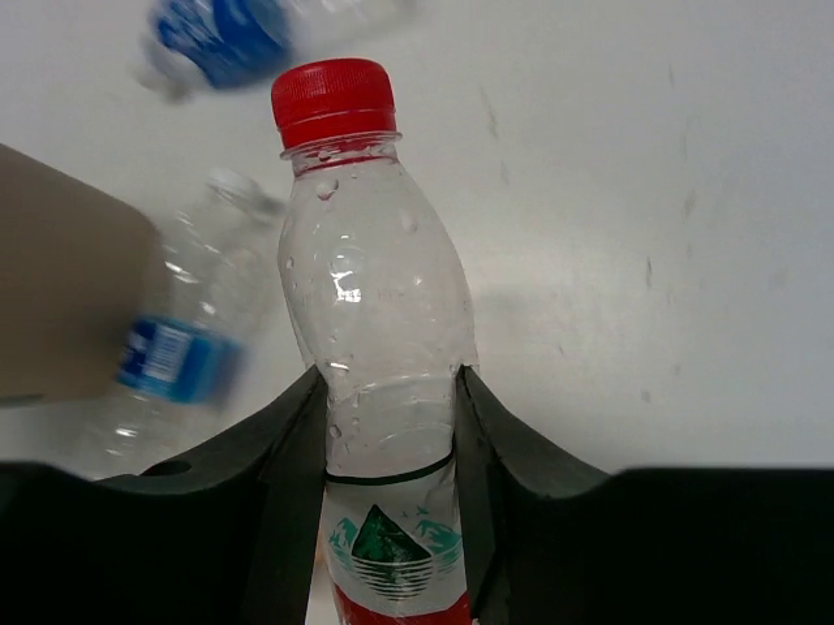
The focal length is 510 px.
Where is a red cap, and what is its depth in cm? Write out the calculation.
Location: (340, 97)
Edge pixels: (274, 110), (391, 90)
Size in the image = sqrt((391 - 274)^2 + (110 - 90)^2) = 119 px
Real size: about 3.0 cm
Distance from the camera = focal length * real size / size in the image = 510 * 3.0 / 119 = 12.9 cm
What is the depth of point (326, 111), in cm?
12.1
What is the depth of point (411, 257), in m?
0.13
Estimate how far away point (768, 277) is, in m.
0.27
